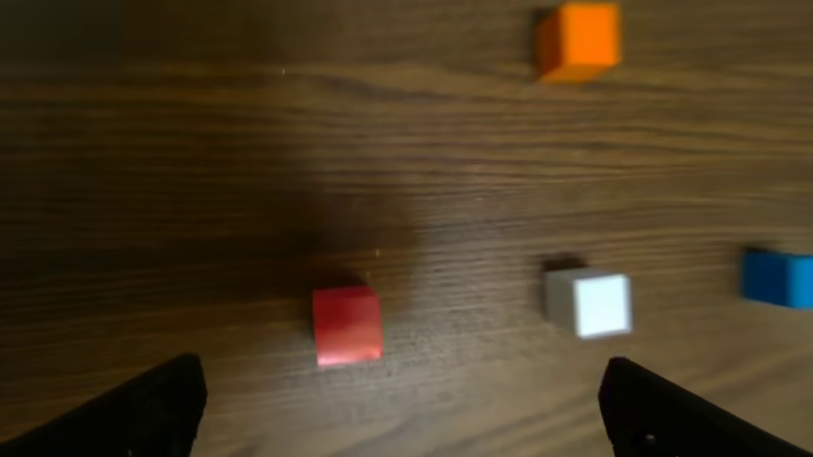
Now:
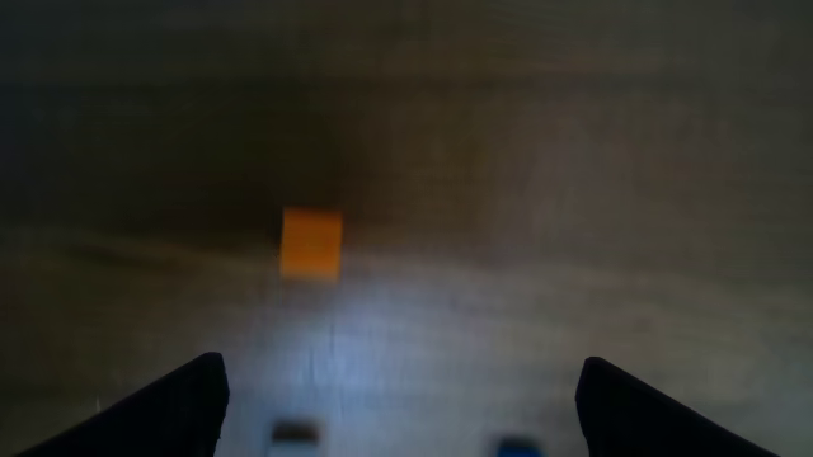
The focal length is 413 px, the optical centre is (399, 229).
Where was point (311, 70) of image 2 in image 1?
out of view
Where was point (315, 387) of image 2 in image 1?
[575, 220]
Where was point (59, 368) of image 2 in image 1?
[335, 228]
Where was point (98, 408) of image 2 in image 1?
[379, 265]
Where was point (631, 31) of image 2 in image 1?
out of view
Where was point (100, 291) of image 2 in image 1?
[364, 142]
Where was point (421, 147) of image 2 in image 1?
out of view
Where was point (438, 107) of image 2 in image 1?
out of view
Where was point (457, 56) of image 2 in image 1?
out of view
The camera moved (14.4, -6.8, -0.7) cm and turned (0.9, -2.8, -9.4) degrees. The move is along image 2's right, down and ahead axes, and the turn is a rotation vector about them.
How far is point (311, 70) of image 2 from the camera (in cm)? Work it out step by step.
Same point in image 1: out of view, so can't triangulate
Depth ≈ 20.8 cm
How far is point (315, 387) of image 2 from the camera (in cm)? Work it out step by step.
Same point in image 1: (575, 220)
Lens distortion: small
Without the rotation = (575, 220) rotated by (-0.9, 2.8, 9.4) degrees = (598, 258)
Parallax in x = 598 − 315 = 283 px
Pixels from centre = 598 − 399 = 199 px
Depth = (focal length × move right − pixels from centre × move ahead) / parallax = (413 × 14.4 − 199 × (-0.7)) / 283 = (5947.2 − (-139.3)) / 283 = 6086.5 / 283 = 21.5 cm
